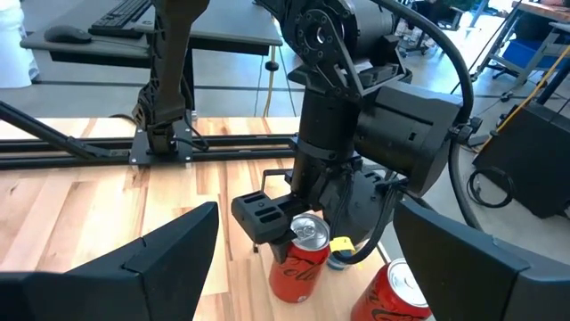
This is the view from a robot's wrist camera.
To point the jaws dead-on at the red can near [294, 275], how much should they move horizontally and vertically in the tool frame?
right: 0.4 cm, then down: 19.7 cm

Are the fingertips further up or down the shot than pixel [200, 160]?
down

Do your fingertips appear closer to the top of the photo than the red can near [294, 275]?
yes

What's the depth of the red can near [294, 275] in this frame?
~35.0 cm

